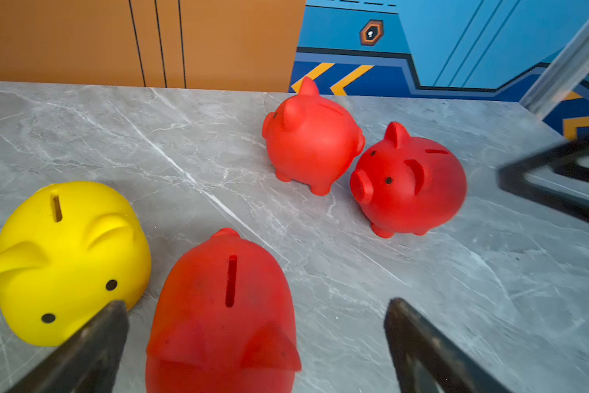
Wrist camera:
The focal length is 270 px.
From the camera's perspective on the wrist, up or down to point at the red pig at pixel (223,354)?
down
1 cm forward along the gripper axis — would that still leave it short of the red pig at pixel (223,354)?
yes
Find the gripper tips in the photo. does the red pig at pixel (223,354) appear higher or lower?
lower
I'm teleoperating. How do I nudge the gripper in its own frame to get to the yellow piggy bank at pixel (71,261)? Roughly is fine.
left: 12 cm, down: 4 cm, forward: 6 cm
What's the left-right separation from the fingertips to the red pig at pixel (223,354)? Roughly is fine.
left: 2 cm
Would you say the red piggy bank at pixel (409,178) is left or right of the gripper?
right
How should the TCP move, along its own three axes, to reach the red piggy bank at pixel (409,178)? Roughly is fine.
right: 15 cm, down: 5 cm, forward: 17 cm
